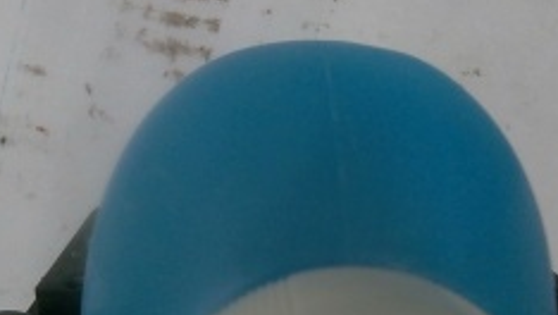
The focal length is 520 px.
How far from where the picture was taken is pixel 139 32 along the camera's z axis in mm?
205

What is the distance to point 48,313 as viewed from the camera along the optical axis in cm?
8.8

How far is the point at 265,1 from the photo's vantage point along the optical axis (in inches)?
8.18

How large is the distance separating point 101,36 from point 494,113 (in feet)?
0.526

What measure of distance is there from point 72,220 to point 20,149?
1.43 inches

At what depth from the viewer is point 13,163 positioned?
20.5 centimetres

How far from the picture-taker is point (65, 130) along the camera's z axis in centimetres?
20.5

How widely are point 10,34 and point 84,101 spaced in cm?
3.9

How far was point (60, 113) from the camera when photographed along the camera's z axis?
205mm

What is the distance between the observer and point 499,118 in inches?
8.64

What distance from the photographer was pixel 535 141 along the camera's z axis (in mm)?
222

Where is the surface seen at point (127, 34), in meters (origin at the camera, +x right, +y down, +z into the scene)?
(-0.060, -0.048, 0.204)

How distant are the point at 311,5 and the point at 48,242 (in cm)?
14.4

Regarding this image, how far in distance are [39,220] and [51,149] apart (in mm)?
31

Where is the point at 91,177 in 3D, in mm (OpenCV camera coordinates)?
(-78, 8, 208)

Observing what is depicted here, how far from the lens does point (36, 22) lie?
7.91 inches

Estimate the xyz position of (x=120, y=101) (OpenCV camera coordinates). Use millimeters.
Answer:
(-64, -23, 206)

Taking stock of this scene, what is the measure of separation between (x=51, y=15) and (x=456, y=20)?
0.159 m
